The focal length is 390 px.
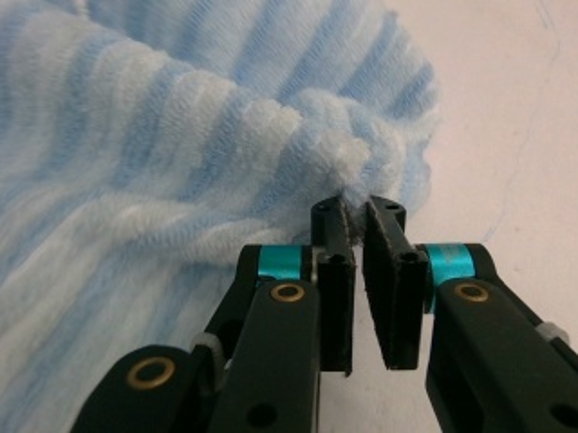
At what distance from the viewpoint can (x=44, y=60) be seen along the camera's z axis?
97 millimetres

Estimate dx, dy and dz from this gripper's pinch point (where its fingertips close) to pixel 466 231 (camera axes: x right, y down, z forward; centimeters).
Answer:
(4.9, -0.1, 2.8)

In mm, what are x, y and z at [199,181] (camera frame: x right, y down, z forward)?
(-23, -9, 103)

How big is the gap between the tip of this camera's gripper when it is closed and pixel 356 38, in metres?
0.069

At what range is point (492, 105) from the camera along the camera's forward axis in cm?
16.5

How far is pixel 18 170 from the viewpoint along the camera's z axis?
96 millimetres

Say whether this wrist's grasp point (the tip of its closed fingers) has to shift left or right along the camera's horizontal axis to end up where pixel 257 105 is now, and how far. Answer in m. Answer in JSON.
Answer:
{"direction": "left", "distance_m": 0.024}

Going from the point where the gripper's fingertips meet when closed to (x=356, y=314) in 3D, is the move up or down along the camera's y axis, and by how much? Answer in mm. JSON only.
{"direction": "down", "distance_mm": 22}

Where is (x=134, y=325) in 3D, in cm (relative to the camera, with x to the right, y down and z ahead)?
(-3.4, 2.4, 8.9)

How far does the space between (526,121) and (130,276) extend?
16.7 cm

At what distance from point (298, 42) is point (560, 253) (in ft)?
0.405

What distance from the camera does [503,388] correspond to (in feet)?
0.157

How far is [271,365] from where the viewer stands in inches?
2.06

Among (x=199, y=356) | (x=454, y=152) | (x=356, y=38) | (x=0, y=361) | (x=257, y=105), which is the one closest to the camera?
(x=199, y=356)

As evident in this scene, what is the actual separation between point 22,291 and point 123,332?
0.022m

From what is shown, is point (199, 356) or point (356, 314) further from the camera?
point (356, 314)

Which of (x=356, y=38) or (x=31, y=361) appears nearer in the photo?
(x=31, y=361)

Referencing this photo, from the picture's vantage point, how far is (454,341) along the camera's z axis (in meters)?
0.062

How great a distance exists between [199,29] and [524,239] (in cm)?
13.4

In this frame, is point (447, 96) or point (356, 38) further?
point (447, 96)

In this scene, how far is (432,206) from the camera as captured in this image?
14.1cm

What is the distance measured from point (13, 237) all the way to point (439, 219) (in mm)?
125

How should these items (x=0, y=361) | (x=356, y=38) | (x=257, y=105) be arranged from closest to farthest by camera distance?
(x=0, y=361)
(x=257, y=105)
(x=356, y=38)

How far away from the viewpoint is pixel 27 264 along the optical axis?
0.284 ft

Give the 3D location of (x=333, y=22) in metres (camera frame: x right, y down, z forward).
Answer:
(0.015, -0.064, 0.129)

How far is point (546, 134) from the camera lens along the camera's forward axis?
164 mm

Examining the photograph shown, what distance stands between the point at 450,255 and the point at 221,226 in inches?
2.09
